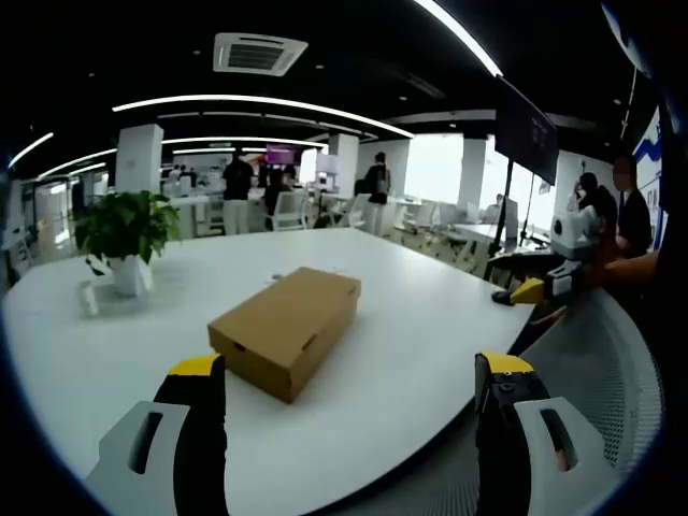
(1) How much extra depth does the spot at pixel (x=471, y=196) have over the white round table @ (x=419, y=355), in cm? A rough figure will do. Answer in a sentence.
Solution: The spot at pixel (x=471, y=196) sits 399 centimetres further back.
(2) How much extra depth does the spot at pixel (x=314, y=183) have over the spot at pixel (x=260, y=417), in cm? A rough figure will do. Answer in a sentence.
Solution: The spot at pixel (x=314, y=183) sits 374 centimetres further back.
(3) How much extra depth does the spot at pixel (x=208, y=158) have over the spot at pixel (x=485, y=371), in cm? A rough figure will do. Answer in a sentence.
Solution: The spot at pixel (x=208, y=158) sits 520 centimetres further back.
